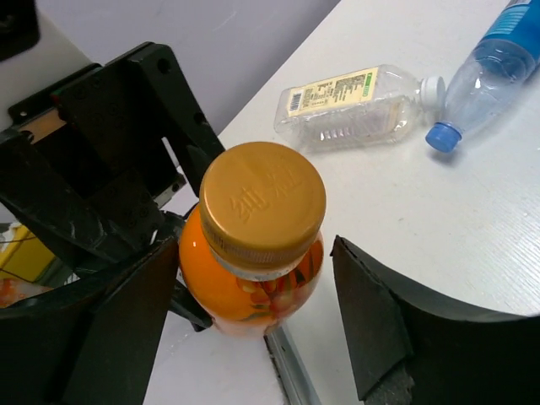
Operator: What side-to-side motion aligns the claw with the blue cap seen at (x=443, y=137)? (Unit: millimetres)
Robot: 194 mm to the right
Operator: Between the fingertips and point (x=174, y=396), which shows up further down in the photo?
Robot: point (x=174, y=396)
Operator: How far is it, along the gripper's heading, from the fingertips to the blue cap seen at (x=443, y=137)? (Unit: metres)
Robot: approx. 0.206 m
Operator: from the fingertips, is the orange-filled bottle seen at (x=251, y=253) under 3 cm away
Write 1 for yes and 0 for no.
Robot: 0
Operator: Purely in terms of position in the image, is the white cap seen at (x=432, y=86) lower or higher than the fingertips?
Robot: higher
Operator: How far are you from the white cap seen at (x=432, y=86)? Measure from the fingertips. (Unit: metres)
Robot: approx. 0.336 m
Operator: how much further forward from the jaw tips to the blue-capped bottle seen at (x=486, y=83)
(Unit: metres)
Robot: approx. 0.245 m
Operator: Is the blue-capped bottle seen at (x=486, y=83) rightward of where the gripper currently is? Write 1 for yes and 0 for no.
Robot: 1
